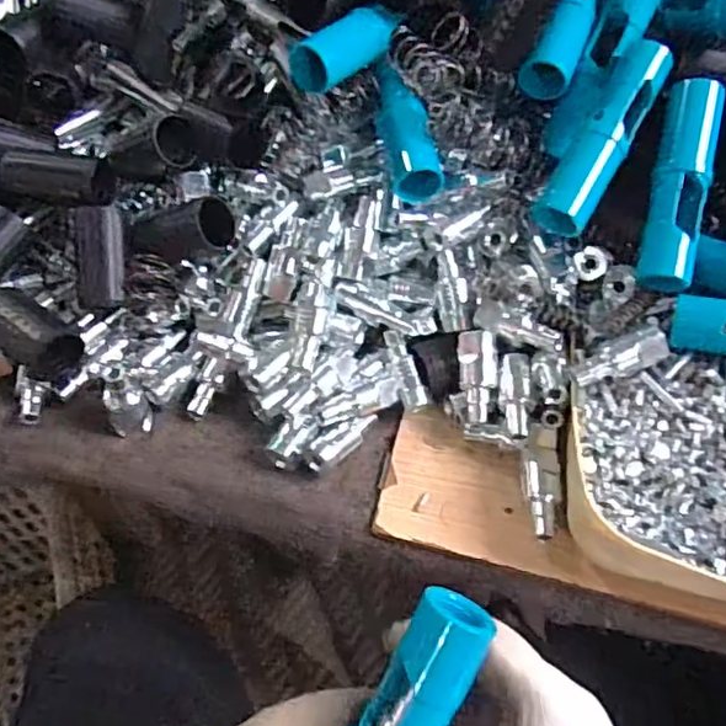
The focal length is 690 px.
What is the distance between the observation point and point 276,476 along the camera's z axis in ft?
1.323

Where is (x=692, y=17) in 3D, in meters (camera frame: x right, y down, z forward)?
(0.208, -0.219, 0.436)

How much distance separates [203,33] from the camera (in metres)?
0.508

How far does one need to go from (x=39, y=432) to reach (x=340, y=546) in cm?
19.3

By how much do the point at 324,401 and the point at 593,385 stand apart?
5.99 inches

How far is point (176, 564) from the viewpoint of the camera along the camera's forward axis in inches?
38.83

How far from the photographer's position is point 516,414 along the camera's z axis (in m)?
0.393

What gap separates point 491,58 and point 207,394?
27.1 cm

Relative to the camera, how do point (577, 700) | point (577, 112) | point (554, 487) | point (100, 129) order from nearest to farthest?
point (577, 700) → point (554, 487) → point (577, 112) → point (100, 129)

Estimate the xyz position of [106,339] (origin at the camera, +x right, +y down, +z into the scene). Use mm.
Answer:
(-167, -16, 444)

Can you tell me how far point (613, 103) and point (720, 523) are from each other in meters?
0.240

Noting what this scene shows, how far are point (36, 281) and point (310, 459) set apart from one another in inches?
9.47

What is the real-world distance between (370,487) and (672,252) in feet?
0.715

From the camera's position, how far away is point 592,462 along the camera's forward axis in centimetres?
35.6

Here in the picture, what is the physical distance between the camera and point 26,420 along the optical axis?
413mm

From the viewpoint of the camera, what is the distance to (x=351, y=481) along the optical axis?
40.3 cm

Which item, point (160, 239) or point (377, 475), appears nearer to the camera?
point (377, 475)

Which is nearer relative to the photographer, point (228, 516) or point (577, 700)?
point (577, 700)

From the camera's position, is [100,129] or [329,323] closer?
[329,323]

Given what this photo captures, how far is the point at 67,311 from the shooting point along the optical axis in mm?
463

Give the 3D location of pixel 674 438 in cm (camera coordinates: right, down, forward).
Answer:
(16.5, 4.0, 36.8)

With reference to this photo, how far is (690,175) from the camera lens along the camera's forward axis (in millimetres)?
395

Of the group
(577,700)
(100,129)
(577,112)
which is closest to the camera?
(577,700)
